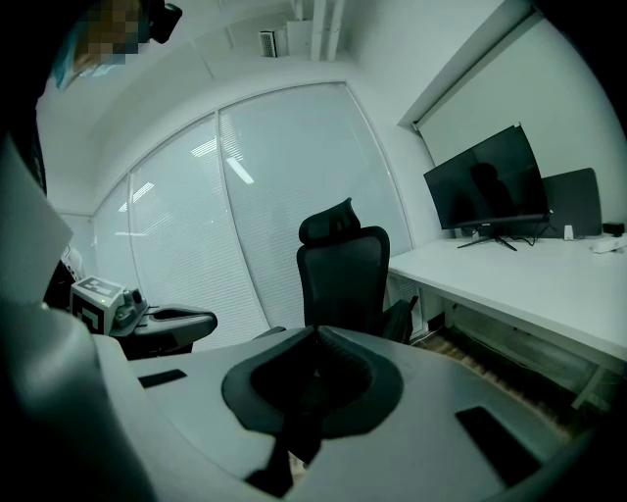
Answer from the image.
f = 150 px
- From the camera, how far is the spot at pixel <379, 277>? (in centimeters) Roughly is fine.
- 54 centimeters
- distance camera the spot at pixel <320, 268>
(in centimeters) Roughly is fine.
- 78 centimeters
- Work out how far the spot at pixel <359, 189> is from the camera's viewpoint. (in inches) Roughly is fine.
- 39 inches
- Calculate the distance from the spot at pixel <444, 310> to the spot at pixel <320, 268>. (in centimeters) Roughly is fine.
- 122 centimeters
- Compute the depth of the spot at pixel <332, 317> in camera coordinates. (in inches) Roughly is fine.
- 27 inches
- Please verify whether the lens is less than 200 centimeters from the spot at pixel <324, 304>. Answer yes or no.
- Yes
